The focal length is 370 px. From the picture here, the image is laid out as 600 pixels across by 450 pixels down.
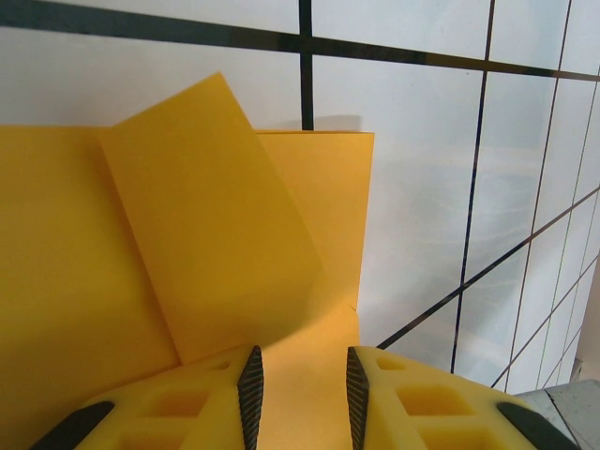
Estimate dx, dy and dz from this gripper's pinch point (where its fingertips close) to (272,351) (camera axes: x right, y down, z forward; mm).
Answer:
(-8, -2, 3)

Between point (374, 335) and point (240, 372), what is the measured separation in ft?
0.234

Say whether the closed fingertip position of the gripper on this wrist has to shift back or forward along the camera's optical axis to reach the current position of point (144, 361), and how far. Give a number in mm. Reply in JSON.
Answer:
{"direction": "back", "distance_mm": 19}

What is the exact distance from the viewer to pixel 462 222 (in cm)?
16.4

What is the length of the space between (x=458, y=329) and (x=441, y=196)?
0.081 m

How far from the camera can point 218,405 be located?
0.063 meters

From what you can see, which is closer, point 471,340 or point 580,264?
point 471,340

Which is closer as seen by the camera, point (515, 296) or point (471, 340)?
point (471, 340)

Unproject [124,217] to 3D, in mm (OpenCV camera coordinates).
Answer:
(-31, -2, 66)

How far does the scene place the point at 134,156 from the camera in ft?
0.209

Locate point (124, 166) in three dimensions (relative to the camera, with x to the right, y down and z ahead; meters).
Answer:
(-0.030, -0.010, 0.063)

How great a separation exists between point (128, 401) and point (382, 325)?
9.4 cm

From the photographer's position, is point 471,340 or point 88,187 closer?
point 88,187

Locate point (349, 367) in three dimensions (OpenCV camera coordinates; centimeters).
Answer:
(1.3, 3.4, 9.1)

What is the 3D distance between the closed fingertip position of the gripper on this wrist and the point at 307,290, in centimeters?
1.8

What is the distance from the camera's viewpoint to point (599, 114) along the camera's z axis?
303 mm

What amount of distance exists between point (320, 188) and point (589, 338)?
658 mm

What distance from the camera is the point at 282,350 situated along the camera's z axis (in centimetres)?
9.9

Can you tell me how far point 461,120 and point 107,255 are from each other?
13.4 cm

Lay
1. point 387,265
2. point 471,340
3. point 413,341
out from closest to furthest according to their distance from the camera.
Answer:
point 387,265 → point 413,341 → point 471,340

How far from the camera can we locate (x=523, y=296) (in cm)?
26.0

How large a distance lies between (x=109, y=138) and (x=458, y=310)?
174 mm

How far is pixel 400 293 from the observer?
0.459 feet

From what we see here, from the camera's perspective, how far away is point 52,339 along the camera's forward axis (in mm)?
62

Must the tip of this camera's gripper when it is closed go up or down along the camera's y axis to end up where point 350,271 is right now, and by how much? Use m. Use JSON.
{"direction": "up", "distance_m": 0.021}

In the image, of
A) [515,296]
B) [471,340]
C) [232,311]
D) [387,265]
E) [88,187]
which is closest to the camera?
[88,187]

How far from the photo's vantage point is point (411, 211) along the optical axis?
5.21 inches
